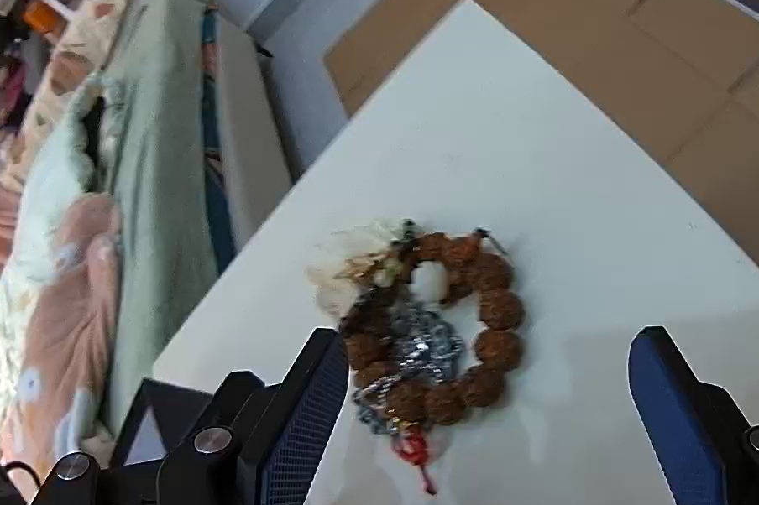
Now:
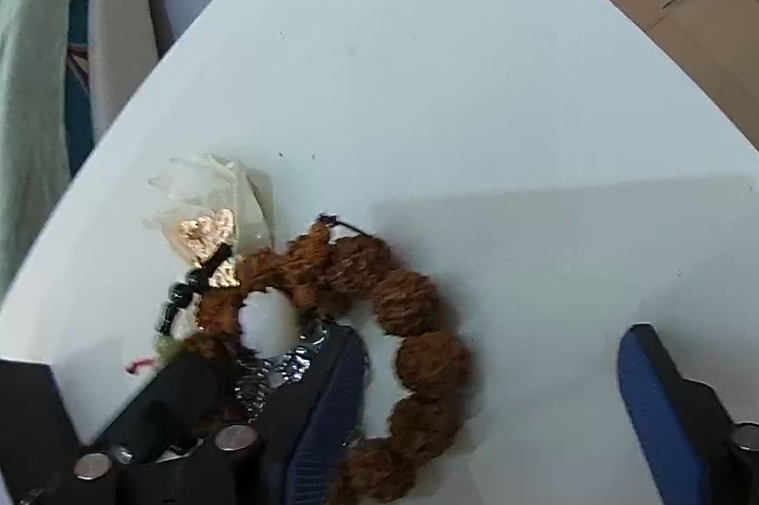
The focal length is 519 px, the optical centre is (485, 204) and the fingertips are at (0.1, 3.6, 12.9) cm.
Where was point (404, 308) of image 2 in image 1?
[492, 312]
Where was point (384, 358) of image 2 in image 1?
[471, 338]
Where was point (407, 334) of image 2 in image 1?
[490, 327]
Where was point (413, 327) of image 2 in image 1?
[494, 325]
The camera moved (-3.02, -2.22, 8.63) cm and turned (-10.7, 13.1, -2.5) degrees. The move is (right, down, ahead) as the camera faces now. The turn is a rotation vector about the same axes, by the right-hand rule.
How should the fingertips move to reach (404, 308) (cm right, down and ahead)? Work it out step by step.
Match in image 1: (492, 312)
Lens distortion: small
Corrected for the turn = (492, 312) rotated by (10.7, -13.1, 2.5) degrees = (370, 212)
Disparity in y = 212 - 308 = -96 px
Pixels from centre = 212 - 204 = 8 px
Depth = (focal length * move down - pixels from centre * move ahead) / disparity = (519 * (-2.22) - 8 * 8.63) / (-96) = (-1152.18 - 69.04) / (-96) = -1221.22 / (-96) = 12.7 cm
Right of the camera = (x - centre x) * depth / focal length = (404 - 485) * 12.7 / 519 = -2.0 cm
Down from the camera = (y - centre y) * depth / focal length = (308 - 204) * 12.7 / 519 = 2.5 cm
From the fingertips = (right, down, depth) - fingertips = (-2.0, 2.5, 12.7) - (0.1, 3.6, 12.9) = (-2.1, -1.1, -0.2) cm
Would the fingertips close on that exact spot? maybe
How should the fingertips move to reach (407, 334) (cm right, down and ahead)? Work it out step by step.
Match in image 1: (490, 327)
Lens distortion: small
Corrected for the turn = (490, 327) rotated by (10.7, -13.1, 2.5) degrees = (367, 227)
Disparity in y = 227 - 334 = -107 px
Pixels from centre = 227 - 204 = 23 px
Depth = (focal length * move down - pixels from centre * move ahead) / disparity = (519 * (-2.22) - 23 * 8.63) / (-107) = (-1152.18 - 198.49) / (-107) = -1350.67 / (-107) = 12.6 cm
Right of the camera = (x - centre x) * depth / focal length = (407 - 485) * 12.6 / 519 = -1.9 cm
Down from the camera = (y - centre y) * depth / focal length = (334 - 204) * 12.6 / 519 = 3.2 cm
From the fingertips = (right, down, depth) - fingertips = (-1.9, 3.2, 12.6) - (0.1, 3.6, 12.9) = (-2.0, -0.4, -0.3) cm
Would the fingertips close on that exact spot? maybe
